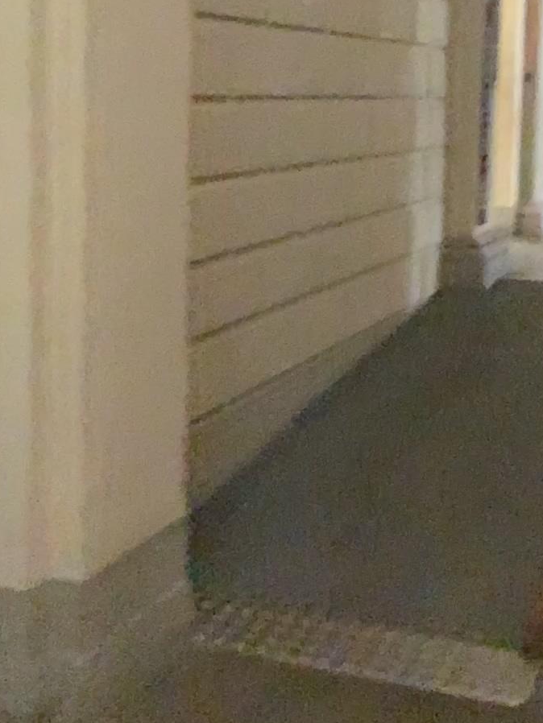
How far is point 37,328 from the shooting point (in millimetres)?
3004

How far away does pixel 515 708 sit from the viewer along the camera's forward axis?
3275 millimetres

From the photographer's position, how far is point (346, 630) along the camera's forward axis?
3650 mm

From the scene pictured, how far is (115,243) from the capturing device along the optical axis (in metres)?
3.16

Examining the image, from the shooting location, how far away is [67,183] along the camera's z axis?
2.97m

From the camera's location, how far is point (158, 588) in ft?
11.6

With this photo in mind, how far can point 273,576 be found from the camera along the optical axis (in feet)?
13.0

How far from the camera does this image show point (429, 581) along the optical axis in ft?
12.9

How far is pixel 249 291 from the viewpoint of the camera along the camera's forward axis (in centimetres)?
473
